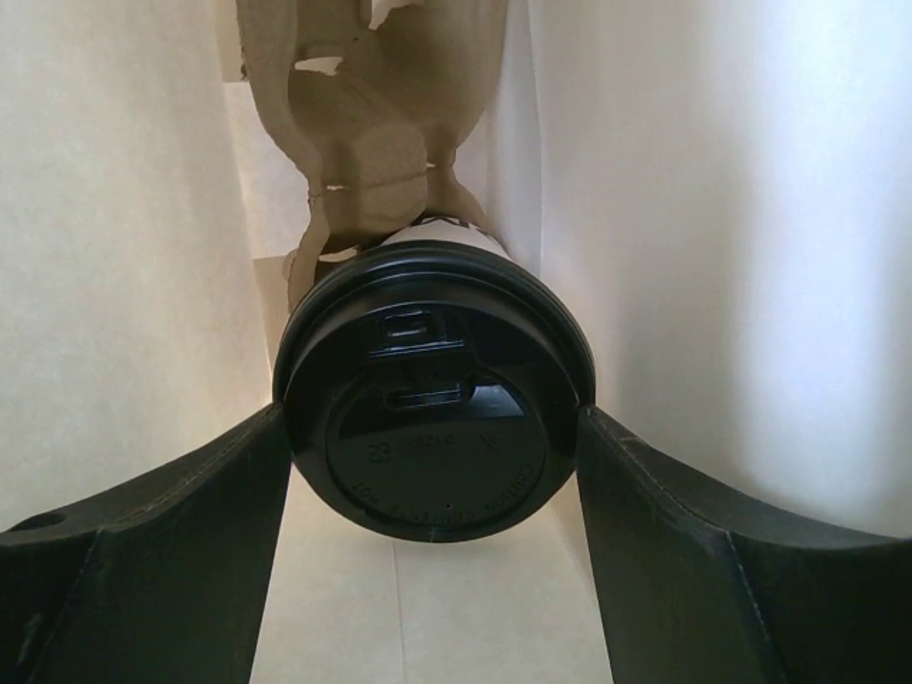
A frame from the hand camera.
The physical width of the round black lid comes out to 7.5 centimetres.
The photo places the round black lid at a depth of 13.0 centimetres.
